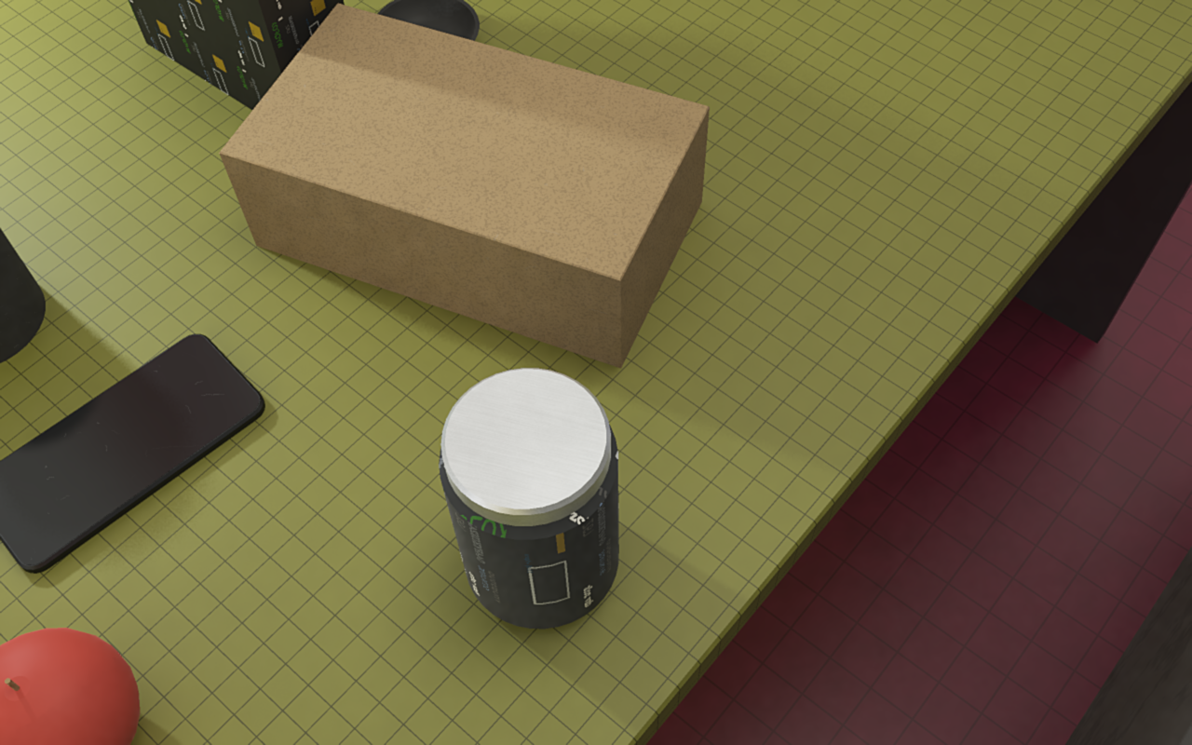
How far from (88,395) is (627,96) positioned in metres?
0.37

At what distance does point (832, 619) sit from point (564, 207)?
0.79m

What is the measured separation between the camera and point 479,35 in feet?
2.92

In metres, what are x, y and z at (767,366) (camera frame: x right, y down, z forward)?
(0.103, -0.004, 0.724)

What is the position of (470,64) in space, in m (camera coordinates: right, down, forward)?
(-0.078, -0.191, 0.746)

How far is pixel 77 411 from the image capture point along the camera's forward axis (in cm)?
70.6

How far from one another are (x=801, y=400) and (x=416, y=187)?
25.6cm

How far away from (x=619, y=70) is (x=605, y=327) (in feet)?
0.84

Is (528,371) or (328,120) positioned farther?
(328,120)

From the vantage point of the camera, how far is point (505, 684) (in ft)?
2.03

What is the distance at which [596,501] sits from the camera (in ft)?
1.79

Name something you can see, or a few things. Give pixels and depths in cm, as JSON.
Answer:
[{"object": "phone", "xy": [120, 450], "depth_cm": 69.1}, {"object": "box", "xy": [473, 179], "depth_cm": 69.4}]

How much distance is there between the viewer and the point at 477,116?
0.72m

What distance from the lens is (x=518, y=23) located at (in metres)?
0.90

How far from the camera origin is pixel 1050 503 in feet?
4.58

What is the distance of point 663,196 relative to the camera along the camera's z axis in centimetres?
68.5

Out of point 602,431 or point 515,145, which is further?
point 515,145

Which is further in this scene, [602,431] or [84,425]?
[84,425]
